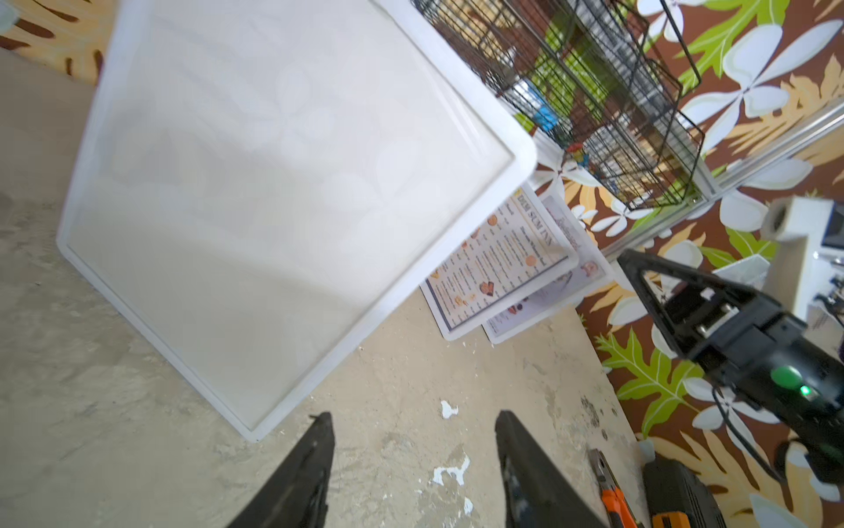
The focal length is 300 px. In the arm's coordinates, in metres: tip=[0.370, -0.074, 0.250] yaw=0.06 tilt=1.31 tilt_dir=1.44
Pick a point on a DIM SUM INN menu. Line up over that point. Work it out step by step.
DIM SUM INN menu: pixel (517, 251)
Going straight down, the gripper lands at: (246, 515)
Error right in the picture ≈ 0.215 m
Error up in the picture ≈ 0.268 m
Picture right, in the arm's axes = (cos(yaw), sin(yaw)) = (cos(0.06), sin(0.06)) = (0.998, 0.060)
Picture up, in the arm's axes = (-sin(yaw), cos(yaw)) = (-0.060, 0.998)
Move = error right * picture right + error up * picture up = 0.215 * (0.998, 0.060) + 0.268 * (-0.060, 0.998) = (0.198, 0.280) m
Target = tip + move = (0.370, -0.074) + (0.198, 0.280) = (0.568, 0.206) m
Length of the move = sqrt(0.198^2 + 0.280^2) = 0.343 m
Lined up already (within 0.02 m)? 0.343 >= 0.02, so no
